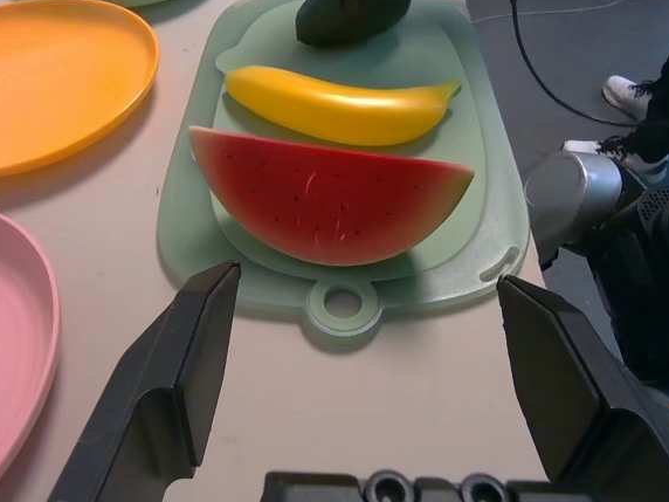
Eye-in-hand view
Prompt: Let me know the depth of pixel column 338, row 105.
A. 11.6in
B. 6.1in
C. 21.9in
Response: A. 11.6in

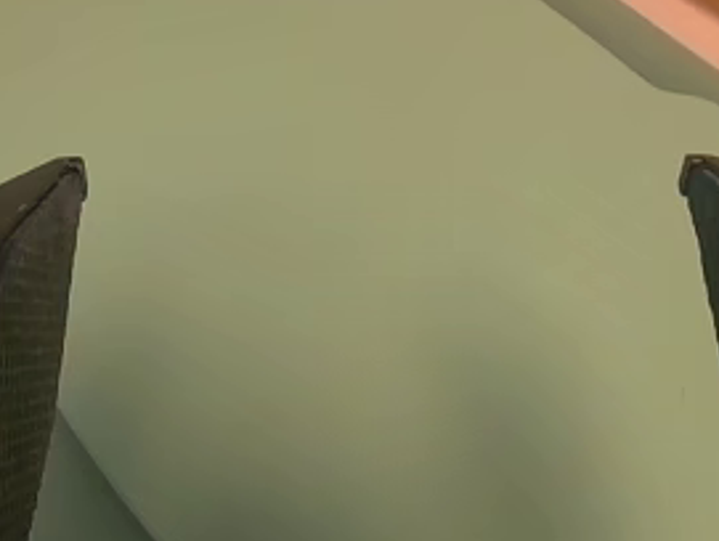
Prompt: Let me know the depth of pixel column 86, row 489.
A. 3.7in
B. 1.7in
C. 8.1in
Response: C. 8.1in

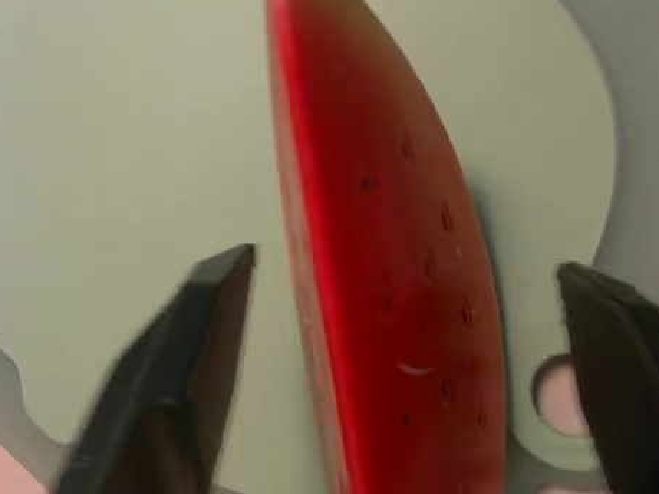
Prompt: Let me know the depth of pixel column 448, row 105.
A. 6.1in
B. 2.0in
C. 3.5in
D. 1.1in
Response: A. 6.1in

